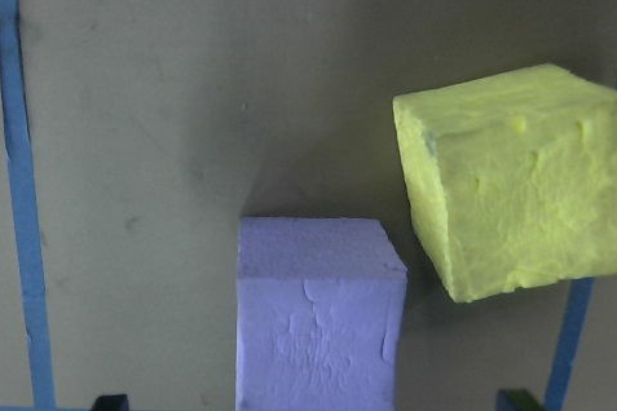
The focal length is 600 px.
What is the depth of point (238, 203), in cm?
24.9
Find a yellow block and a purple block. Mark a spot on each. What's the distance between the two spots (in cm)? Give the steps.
Yellow block: at (515, 179), depth ≈ 18.5 cm
Purple block: at (321, 323), depth ≈ 20.1 cm
Difference in the image plane ≈ 7.6 cm
Depth difference = 20.1 − 18.5 = 1.6 cm
Total distance = √(difference in the image plane² + depth difference²) = √(7.6² + 1.6²) = 7.8 cm
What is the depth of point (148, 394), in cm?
27.9
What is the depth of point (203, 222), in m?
0.252
